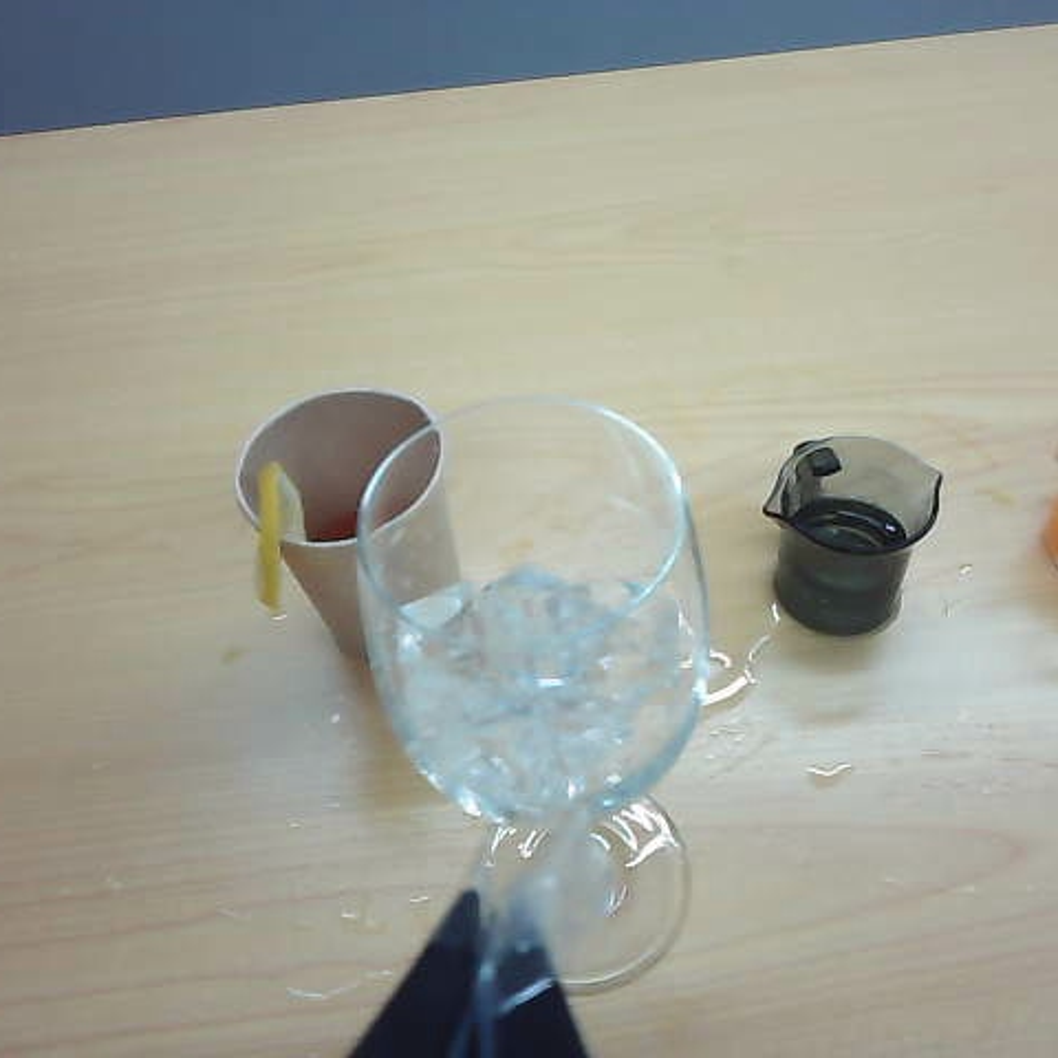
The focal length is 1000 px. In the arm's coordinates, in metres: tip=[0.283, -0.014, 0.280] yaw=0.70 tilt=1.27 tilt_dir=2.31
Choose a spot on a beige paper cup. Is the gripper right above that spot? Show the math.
Beige paper cup: at (331, 439)
Spot straight below the gripper: below the picture
Error right in the picture ≈ -0.109 m
Error up in the picture ≈ 0.251 m
Picture right, in the arm's axes = (cos(yaw), sin(yaw)) = (cos(0.70), sin(0.70)) = (0.765, 0.644)
Picture up, in the arm's axes = (-sin(yaw), cos(yaw)) = (-0.644, 0.765)
Move = error right × picture right + error up × picture up = -0.109 × (0.765, 0.644) + 0.251 × (-0.644, 0.765) = (-0.245, 0.122) m
New position = tip + move = (0.283, -0.014) + (-0.245, 0.122) = (0.038, 0.108) m
Length of the move = √((-0.245)² + 0.122²) = 0.274 m
Lined up (within 0.02 m)? 0.274 ≥ 0.02, so no
